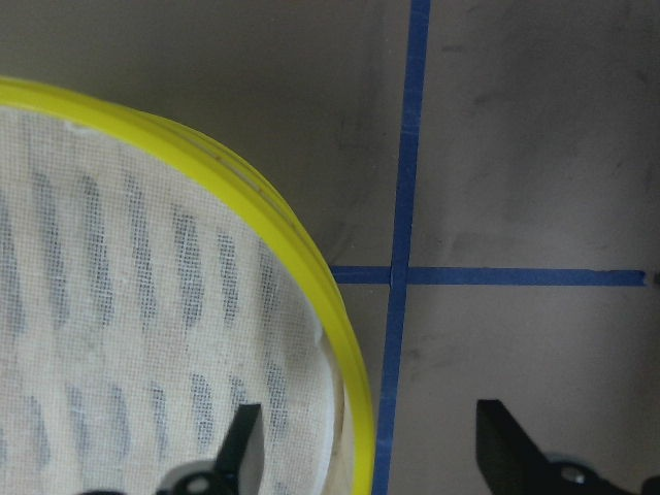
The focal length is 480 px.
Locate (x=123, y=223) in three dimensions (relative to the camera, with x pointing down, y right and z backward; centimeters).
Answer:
(-0.7, -7.0, -15.5)

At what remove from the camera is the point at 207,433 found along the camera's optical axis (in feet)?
0.576

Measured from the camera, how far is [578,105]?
0.260m

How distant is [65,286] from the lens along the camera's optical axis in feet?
0.518

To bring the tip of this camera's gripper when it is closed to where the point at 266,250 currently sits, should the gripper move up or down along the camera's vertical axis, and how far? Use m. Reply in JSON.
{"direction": "up", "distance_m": 0.058}

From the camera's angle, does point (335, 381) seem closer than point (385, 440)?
Yes

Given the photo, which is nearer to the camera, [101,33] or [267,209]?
[267,209]

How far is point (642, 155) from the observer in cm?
27.2

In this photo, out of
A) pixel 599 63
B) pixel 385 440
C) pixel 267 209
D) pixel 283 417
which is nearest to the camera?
pixel 267 209

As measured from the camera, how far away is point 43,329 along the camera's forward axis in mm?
160

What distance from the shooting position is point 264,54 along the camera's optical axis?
23.2 cm

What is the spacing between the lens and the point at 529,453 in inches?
4.65

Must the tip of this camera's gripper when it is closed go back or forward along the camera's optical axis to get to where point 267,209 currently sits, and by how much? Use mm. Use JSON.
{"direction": "back", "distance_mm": 30}

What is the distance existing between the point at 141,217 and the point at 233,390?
70 millimetres

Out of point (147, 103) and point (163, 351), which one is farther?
point (147, 103)

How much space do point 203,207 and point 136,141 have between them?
0.037 metres

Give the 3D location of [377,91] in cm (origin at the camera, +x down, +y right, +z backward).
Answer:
(-7.8, 2.1, -24.3)

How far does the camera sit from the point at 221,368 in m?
0.172

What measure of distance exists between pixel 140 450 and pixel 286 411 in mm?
55

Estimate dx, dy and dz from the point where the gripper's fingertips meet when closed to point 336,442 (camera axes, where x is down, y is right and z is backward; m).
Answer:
(0.011, -0.011, -0.010)

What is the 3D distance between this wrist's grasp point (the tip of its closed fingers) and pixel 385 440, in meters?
0.141

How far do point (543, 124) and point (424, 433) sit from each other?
0.193m

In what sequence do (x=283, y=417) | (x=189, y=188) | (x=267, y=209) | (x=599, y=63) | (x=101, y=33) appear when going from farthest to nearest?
(x=599, y=63) → (x=101, y=33) → (x=283, y=417) → (x=189, y=188) → (x=267, y=209)

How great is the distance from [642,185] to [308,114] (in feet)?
0.649

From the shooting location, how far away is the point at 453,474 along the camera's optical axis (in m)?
0.299

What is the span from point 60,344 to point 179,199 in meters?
0.066

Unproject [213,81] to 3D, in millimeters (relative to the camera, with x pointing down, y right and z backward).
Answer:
(-79, -59, -231)
